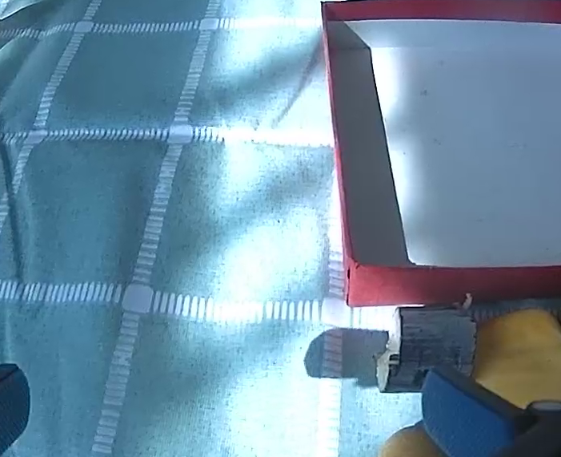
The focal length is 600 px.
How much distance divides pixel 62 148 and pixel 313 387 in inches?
7.71

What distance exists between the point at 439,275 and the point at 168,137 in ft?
0.569

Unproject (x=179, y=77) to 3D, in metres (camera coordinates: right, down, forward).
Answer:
(-0.061, -0.093, 0.354)

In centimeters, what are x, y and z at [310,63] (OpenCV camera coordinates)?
(1.9, -10.0, 35.5)

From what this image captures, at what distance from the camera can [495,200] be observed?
0.289m

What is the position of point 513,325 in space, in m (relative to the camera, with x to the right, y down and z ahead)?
(0.096, 0.040, 0.230)

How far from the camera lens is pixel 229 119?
0.330m

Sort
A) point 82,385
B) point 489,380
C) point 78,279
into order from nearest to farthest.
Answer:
point 489,380 < point 82,385 < point 78,279

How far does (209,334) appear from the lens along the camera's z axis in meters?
0.258

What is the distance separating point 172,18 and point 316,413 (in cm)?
28.9

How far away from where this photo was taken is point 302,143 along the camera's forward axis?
319 millimetres

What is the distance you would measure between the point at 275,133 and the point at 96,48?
5.92 inches

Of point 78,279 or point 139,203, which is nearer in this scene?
point 78,279

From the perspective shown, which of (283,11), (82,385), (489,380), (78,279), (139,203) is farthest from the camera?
(283,11)

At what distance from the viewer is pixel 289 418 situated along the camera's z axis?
0.234m

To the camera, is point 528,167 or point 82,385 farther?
point 528,167

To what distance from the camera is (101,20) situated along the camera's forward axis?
0.397 m

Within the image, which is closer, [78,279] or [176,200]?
[78,279]

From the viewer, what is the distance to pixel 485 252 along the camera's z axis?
0.272 metres

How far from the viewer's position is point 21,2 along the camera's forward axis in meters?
0.423

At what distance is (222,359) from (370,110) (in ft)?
0.535

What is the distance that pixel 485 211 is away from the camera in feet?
0.935

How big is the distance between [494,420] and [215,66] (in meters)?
0.301
